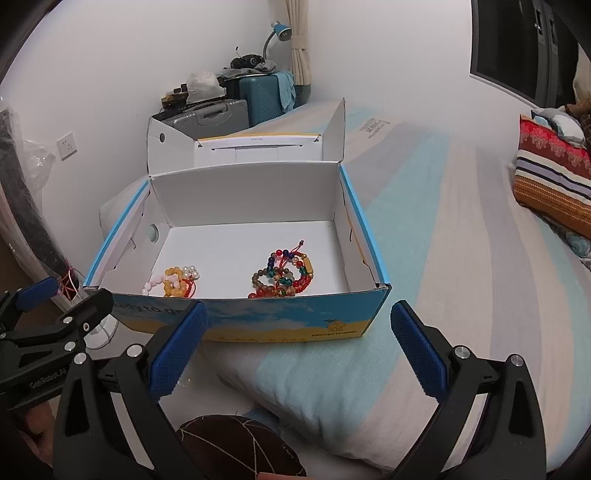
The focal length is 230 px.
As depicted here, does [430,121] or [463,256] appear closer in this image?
[463,256]

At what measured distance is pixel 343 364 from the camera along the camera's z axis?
0.24 meters

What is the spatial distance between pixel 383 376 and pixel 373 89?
1.37 meters

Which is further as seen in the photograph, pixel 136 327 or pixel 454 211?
pixel 454 211

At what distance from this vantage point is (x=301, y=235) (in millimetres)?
394

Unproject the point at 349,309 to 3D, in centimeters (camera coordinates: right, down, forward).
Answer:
(4.4, 6.4, 20.3)

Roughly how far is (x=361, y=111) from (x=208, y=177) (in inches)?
43.36

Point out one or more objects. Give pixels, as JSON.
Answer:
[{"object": "brown cushion", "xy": [236, 443]}]

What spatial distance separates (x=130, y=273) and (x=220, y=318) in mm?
193

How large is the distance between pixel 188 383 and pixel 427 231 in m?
0.87

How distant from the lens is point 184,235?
1.289 feet

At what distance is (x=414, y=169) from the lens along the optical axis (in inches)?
26.23

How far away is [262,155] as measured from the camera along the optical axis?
1.798 feet

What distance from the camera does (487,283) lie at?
0.31 metres

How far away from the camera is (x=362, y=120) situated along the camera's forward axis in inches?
40.33

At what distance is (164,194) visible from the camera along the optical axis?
35.2 cm

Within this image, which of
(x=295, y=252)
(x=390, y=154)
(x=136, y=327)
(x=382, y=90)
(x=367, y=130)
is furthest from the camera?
(x=382, y=90)

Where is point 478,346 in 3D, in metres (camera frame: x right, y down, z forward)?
(0.255, 0.153, 0.227)
